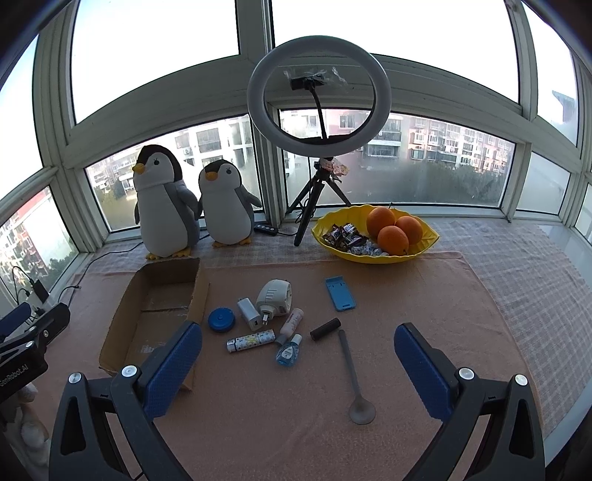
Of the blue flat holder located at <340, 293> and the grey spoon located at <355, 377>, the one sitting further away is the blue flat holder.
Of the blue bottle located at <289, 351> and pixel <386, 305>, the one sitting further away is pixel <386, 305>.
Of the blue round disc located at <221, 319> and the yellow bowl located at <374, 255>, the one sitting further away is the yellow bowl.
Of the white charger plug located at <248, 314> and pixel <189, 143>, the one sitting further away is pixel <189, 143>.
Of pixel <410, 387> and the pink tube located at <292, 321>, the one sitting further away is the pink tube located at <292, 321>.
